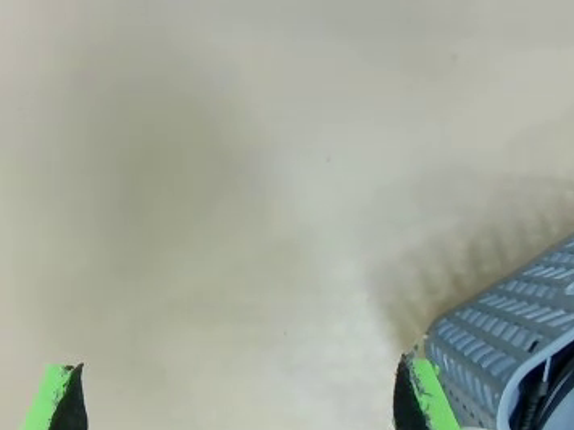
### How much distance separates the camera from pixel (92, 277)? Give it in cm.
The range from the camera to pixel (92, 277) is 31.2 cm.

### How much distance separates the camera from pixel (374, 400)? Give it in cm.
The range from the camera to pixel (374, 400) is 33.0 cm.

### How much distance separates the camera from pixel (255, 211)? Give it in cm.
The range from the camera to pixel (255, 211) is 31.9 cm.

### How much distance separates the camera from pixel (378, 297)? Give it in cm.
The range from the camera to pixel (378, 297) is 32.7 cm.

